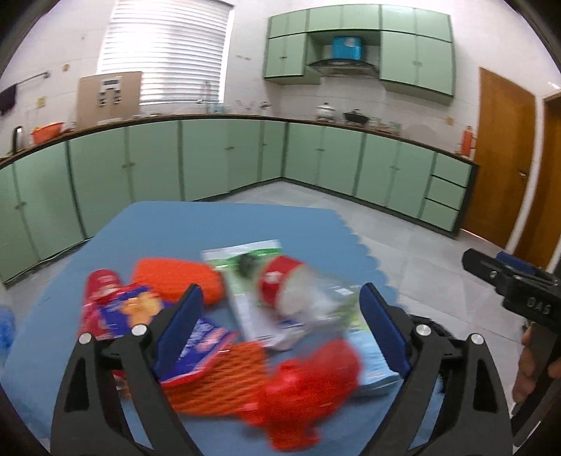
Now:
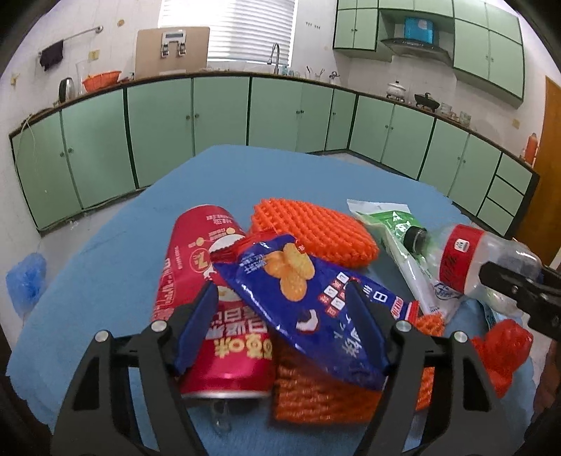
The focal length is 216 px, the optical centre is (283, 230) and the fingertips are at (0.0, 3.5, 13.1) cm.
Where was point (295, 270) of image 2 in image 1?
[144, 310]
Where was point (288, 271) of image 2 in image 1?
[138, 311]
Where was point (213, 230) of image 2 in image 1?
[100, 287]
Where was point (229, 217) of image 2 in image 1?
[115, 276]
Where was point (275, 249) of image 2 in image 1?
[132, 296]
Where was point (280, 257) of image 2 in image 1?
[135, 302]
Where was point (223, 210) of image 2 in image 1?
[110, 272]
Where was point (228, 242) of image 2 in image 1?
[106, 293]
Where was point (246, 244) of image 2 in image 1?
[116, 294]
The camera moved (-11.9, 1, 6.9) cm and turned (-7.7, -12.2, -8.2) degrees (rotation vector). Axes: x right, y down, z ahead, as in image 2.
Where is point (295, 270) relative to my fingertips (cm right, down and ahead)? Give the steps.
In image 1: (144, 310)
Lens distortion: too large to triangulate
Estimated depth ≈ 14.2 cm
Right of the camera = (x - centre x) * depth / focal length = (295 - 283) * 14.2 / 216 = 0.8 cm
Down from the camera = (y - centre y) * depth / focal length = (270 - 230) * 14.2 / 216 = 2.6 cm
Offset = (right, down, depth) - fingertips = (0.8, 2.6, 14.2) - (0.0, 3.5, 13.1) = (0.8, -0.9, 1.1) cm
Between the fingers? maybe
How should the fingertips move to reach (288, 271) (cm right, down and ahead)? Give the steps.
In image 1: (138, 311)
Lens distortion: too large to triangulate
Estimated depth ≈ 13.7 cm
Right of the camera = (x - centre x) * depth / focal length = (288 - 283) * 13.7 / 216 = 0.3 cm
Down from the camera = (y - centre y) * depth / focal length = (271 - 230) * 13.7 / 216 = 2.6 cm
Offset = (right, down, depth) - fingertips = (0.3, 2.6, 13.7) - (0.0, 3.5, 13.1) = (0.3, -0.9, 0.6) cm
Between the fingers? maybe
